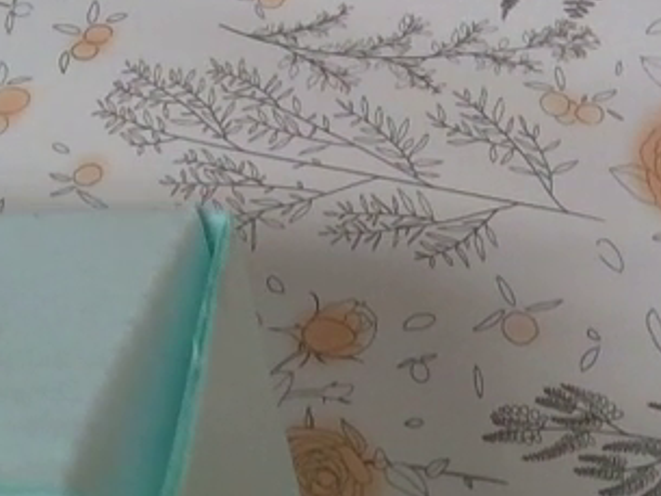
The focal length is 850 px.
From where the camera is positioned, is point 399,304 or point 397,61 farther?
point 397,61

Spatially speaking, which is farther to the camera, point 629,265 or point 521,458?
point 629,265

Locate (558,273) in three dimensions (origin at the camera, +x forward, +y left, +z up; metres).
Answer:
(0.224, -0.061, -0.007)

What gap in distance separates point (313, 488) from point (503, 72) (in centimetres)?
14.1

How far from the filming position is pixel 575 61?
264 mm

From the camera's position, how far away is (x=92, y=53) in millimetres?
280

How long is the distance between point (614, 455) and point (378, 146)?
0.109 metres

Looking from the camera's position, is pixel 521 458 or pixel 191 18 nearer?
pixel 521 458

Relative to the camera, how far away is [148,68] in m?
0.274

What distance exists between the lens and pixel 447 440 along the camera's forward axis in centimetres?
20.2

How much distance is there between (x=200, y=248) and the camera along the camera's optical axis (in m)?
0.082

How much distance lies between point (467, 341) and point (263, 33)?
0.127 m

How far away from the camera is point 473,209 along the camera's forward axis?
237 millimetres

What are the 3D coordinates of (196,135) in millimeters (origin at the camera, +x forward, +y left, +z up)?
(258, 40, 34)

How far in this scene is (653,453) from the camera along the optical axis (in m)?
0.196

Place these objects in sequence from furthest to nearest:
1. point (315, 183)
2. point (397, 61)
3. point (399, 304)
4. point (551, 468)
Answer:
1. point (397, 61)
2. point (315, 183)
3. point (399, 304)
4. point (551, 468)

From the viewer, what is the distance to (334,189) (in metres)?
0.244

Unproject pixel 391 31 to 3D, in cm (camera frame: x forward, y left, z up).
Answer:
(27.6, -2.0, 7.1)

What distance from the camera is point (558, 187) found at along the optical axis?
23.9 cm

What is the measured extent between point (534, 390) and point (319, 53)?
12.9 cm

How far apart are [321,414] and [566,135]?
0.111 meters

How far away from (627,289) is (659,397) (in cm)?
3.1

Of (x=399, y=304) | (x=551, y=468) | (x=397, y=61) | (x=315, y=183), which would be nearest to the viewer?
(x=551, y=468)
